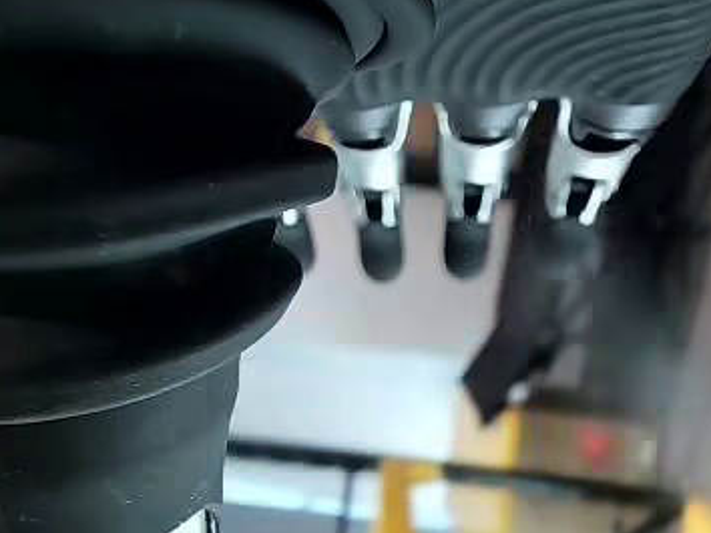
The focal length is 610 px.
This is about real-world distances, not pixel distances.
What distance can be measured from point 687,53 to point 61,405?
3.82 inches

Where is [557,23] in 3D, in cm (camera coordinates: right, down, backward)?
(2.6, -3.0, -8.0)

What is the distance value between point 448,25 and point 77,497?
73 mm

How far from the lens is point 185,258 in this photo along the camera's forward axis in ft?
0.230

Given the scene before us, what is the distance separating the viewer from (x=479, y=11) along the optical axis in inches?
3.02

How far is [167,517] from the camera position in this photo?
0.078m

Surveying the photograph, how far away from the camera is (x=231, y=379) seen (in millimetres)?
80

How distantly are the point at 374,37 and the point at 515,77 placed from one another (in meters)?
0.035

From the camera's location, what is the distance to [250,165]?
0.063 m

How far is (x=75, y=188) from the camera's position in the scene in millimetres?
52

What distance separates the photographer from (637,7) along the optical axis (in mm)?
79

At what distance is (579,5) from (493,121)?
5.2cm

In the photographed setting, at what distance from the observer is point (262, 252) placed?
7.9 centimetres

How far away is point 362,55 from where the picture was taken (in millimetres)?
69

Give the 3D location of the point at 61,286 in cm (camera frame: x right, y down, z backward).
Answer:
(-2.9, 0.2, -6.3)

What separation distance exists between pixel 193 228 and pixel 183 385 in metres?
0.021

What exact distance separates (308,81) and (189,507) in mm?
57

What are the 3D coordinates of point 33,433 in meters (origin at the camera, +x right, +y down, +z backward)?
(-0.035, 0.018, -0.066)
